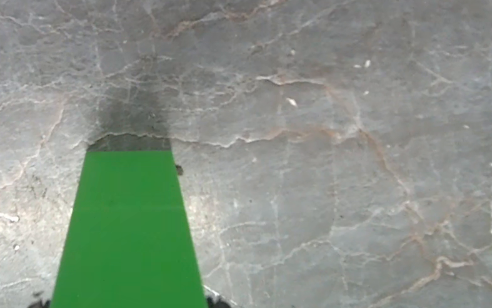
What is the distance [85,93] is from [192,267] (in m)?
0.074

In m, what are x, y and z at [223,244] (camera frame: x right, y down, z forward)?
(-0.011, 0.032, 0.173)

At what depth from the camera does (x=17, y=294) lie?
15.9cm

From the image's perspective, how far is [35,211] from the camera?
0.486 feet

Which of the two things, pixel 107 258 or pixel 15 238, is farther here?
pixel 15 238

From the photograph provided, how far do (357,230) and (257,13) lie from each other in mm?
89

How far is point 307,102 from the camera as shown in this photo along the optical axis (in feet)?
0.524

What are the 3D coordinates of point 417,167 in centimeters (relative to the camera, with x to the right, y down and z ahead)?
(5.9, 0.3, 18.0)

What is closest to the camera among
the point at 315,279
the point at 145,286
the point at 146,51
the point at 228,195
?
the point at 145,286

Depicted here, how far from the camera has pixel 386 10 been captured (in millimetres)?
155

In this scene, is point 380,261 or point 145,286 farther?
point 380,261

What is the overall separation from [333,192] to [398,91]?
0.135ft

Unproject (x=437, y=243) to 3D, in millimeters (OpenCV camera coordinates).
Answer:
(69, 30, 195)

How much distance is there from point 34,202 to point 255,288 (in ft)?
0.305

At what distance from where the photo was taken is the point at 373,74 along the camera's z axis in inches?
6.38

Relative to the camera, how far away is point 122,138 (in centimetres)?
14.7

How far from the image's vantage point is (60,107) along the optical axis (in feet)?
0.448

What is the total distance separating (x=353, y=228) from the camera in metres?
0.184

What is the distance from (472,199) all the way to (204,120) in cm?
10.6

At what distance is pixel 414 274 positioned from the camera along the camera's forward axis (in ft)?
0.651

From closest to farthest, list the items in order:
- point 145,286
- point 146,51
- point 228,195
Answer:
point 145,286 < point 146,51 < point 228,195

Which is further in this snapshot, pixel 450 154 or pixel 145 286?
pixel 450 154
